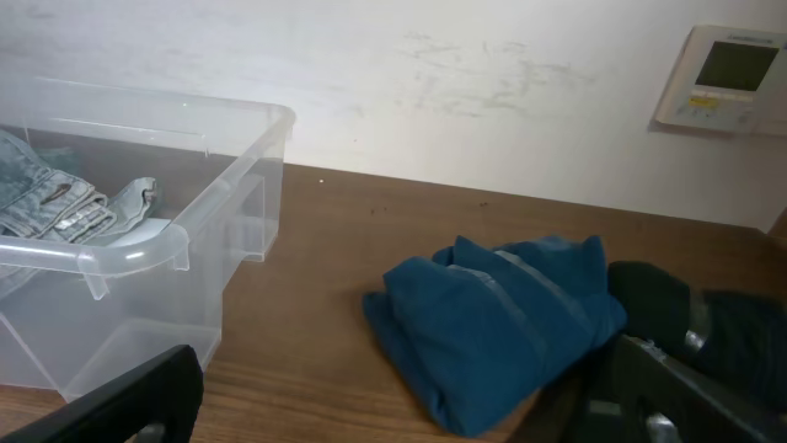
camera range to the black garment at [742, 355]: 32.2 cm
the black garment at [742, 355] side-to-side offset: 28.6 cm to the right
